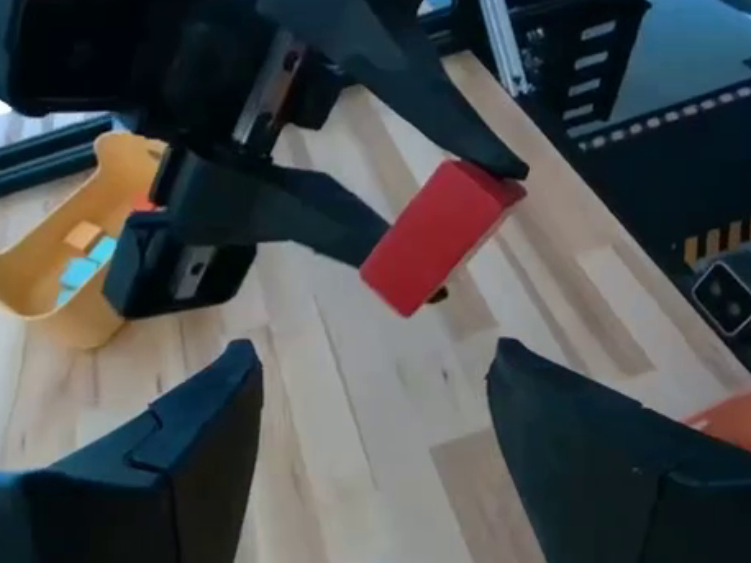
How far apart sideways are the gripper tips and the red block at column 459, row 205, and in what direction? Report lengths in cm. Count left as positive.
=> -1.7
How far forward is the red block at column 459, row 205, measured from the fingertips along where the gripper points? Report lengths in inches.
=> 0.3
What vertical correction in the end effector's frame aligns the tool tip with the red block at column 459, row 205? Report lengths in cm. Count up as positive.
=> 3.2
